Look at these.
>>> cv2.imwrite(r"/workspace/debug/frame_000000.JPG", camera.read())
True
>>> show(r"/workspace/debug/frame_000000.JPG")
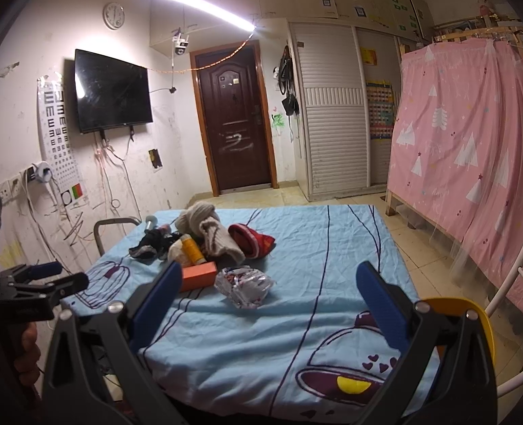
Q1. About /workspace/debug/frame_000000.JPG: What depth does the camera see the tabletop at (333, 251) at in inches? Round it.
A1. 12 inches

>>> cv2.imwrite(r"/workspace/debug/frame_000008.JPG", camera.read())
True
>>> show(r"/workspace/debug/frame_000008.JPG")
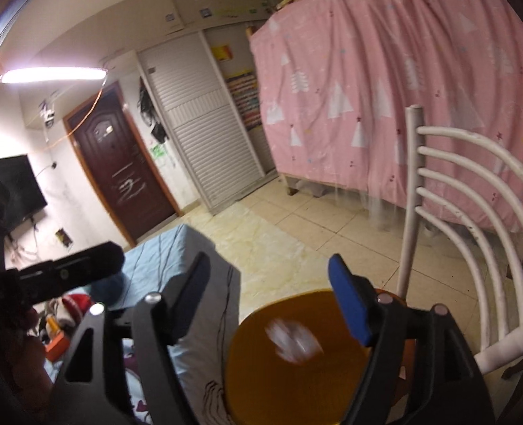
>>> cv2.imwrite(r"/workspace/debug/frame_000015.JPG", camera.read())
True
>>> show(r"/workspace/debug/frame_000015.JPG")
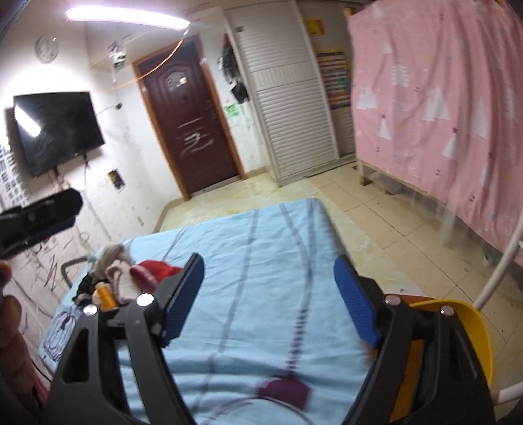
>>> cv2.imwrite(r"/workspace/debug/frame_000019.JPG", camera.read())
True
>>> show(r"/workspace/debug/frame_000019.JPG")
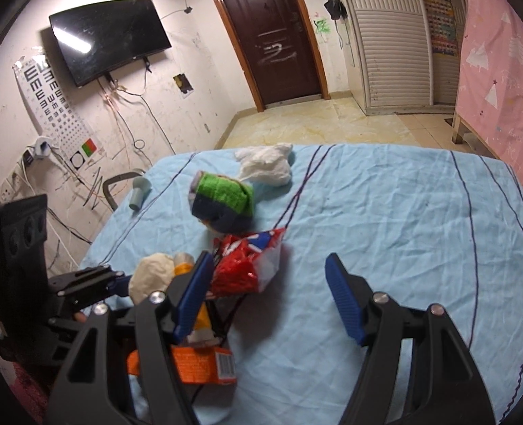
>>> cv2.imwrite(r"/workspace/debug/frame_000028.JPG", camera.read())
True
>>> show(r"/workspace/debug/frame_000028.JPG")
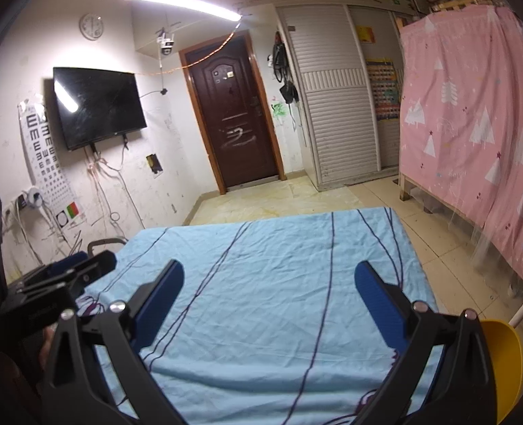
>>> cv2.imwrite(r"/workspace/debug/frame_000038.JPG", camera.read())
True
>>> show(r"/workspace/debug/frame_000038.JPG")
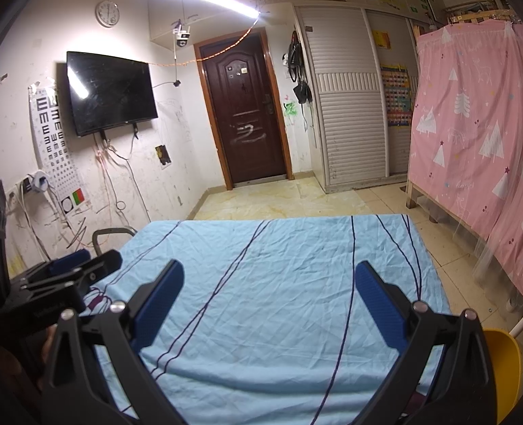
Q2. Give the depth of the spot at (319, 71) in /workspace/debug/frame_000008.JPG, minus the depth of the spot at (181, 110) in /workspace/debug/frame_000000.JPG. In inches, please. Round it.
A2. -52 inches

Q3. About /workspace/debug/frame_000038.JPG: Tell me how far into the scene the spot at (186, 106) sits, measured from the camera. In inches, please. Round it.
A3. 90 inches

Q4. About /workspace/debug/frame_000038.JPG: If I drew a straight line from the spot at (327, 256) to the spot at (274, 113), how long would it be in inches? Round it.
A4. 99 inches

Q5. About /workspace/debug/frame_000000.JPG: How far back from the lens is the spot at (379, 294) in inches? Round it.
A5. 3 inches

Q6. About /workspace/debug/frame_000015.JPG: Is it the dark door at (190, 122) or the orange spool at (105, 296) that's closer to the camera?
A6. the orange spool

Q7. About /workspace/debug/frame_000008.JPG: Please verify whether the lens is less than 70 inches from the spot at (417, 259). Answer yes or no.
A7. yes

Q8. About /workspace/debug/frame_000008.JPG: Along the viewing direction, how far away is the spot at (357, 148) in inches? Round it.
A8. 41 inches

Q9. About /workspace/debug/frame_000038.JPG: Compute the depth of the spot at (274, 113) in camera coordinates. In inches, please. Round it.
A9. 95 inches

